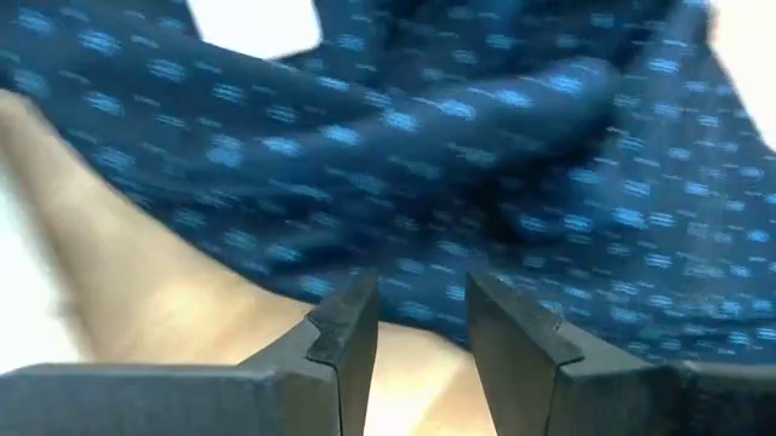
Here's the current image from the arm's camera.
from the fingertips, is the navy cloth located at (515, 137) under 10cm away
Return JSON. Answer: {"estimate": true}
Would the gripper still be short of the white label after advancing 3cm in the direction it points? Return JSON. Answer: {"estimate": true}
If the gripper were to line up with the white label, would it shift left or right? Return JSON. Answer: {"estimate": "left"}
